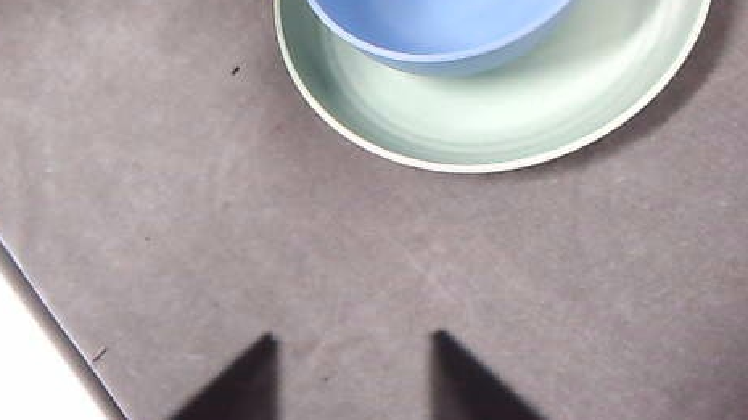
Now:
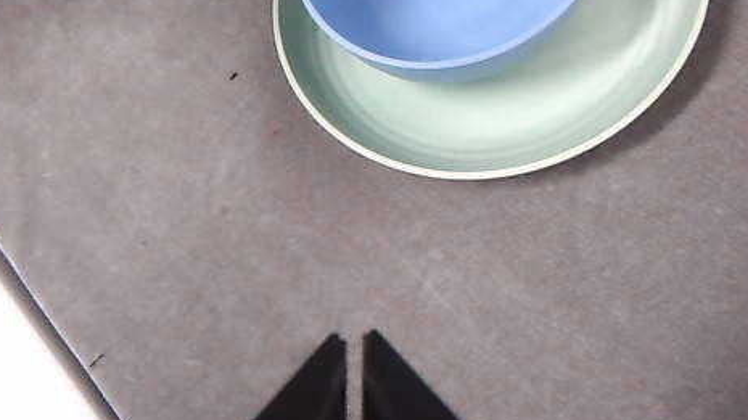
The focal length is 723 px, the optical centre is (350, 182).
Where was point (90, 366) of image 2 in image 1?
[94, 360]
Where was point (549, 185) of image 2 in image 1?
[552, 178]
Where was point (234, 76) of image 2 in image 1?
[235, 70]
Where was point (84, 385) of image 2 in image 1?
[88, 380]
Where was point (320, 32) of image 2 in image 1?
[322, 26]
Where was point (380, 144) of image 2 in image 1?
[383, 138]
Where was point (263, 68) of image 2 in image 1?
[264, 62]
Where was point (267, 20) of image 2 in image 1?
[269, 13]
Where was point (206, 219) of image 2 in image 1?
[209, 214]
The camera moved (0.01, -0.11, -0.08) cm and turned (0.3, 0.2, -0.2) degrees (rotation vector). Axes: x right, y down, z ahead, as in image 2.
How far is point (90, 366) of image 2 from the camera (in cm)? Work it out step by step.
Same point in image 1: (94, 360)
Lens distortion: small
Without the rotation = (94, 360) rotated by (-0.3, -0.2, 0.2) degrees = (90, 363)
Disparity in y = 363 - 366 = -3 px, too small to triangulate
Depth: about 35.6 cm
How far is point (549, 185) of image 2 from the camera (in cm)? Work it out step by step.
Same point in image 1: (552, 178)
Lens distortion: small
Without the rotation = (552, 178) rotated by (-0.3, -0.2, 0.2) degrees = (549, 182)
Disparity in y = 182 - 185 = -3 px, too small to triangulate
Depth: about 32.6 cm
